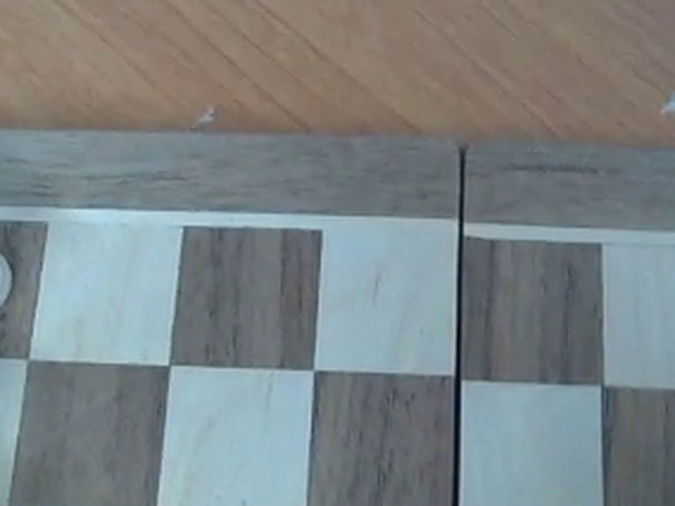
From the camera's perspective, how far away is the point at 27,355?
193mm

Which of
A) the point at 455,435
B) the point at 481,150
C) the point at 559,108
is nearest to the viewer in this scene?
the point at 455,435

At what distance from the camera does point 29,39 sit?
0.817 feet

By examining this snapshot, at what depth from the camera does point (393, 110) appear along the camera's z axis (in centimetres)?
23.7

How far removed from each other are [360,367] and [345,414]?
10 mm

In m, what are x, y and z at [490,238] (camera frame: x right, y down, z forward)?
(0.032, -0.003, 0.197)

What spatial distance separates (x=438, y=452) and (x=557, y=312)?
0.125 ft

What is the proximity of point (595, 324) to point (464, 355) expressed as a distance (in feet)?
0.091

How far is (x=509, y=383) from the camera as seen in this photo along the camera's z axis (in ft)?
0.609

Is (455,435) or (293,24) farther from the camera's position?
(293,24)

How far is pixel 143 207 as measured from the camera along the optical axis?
20.3 cm

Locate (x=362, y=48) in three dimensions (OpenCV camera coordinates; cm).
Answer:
(0.6, -5.1, 24.4)

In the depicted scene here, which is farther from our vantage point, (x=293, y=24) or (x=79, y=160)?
(x=293, y=24)

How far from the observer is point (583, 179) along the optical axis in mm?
201

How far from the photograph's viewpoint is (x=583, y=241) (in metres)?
0.196

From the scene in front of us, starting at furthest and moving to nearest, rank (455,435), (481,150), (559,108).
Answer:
1. (559,108)
2. (481,150)
3. (455,435)

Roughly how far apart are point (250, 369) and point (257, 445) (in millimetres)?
16

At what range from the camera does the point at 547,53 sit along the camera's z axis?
241 mm

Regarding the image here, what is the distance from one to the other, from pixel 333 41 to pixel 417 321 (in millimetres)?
88

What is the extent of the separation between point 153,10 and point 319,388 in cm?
11.9

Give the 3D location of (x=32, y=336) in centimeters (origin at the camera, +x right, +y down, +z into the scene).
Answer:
(-6.3, 1.7, 19.4)

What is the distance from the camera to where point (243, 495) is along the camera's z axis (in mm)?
180

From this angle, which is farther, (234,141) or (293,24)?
(293,24)
